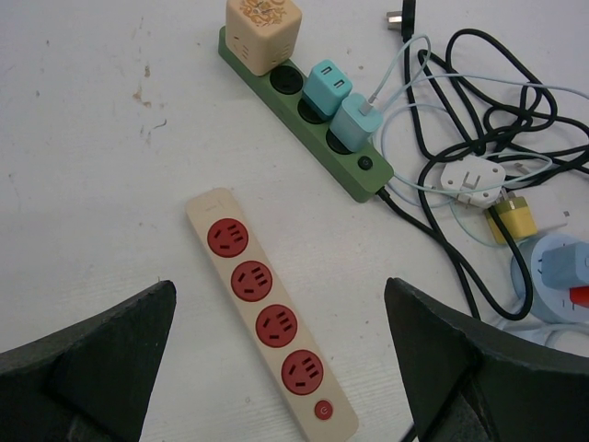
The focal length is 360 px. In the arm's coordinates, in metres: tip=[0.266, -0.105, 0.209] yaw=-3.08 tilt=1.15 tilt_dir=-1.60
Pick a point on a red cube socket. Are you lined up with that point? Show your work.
Red cube socket: pixel (277, 326)
Going straight down, the gripper lands at: (250, 310)
Gap right in the picture ≈ 0.024 m
Gap up in the picture ≈ -0.014 m
Picture right, in the arm's axes = (cos(yaw), sin(yaw)) = (cos(-3.08), sin(-3.08)) = (-0.998, -0.062)
Picture up, in the arm's axes = (-sin(yaw), cos(yaw)) = (0.062, -0.998)
Move = gap right × picture right + gap up × picture up = 0.024 × (-0.998, -0.062) + (-0.014) × (0.062, -0.998) = (-0.025, 0.012) m
Goal = tip + move = (0.266, -0.105) + (-0.025, 0.012) = (0.241, -0.093) m
Distance to move = √((-0.025)² + 0.012²) = 0.028 m
Lined up (within 0.02 m)? 0.028 ≥ 0.02, so no
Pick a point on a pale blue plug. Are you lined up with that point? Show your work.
Pale blue plug: pixel (326, 87)
Going straight down, the gripper lands at: (250, 310)
Gap right in the picture ≈ 0.061 m
Gap up in the picture ≈ 0.205 m
Picture right, in the arm's axes = (cos(yaw), sin(yaw)) = (cos(-3.08), sin(-3.08)) = (-0.998, -0.062)
Picture up, in the arm's axes = (-sin(yaw), cos(yaw)) = (0.062, -0.998)
Move = gap right × picture right + gap up × picture up = 0.061 × (-0.998, -0.062) + 0.205 × (0.062, -0.998) = (-0.048, -0.208) m
Goal = tip + move = (0.266, -0.105) + (-0.048, -0.208) = (0.218, -0.313) m
Distance to move = √((-0.048)² + (-0.208)²) = 0.213 m
Lined up (within 0.02 m)? 0.213 ≥ 0.02, so no
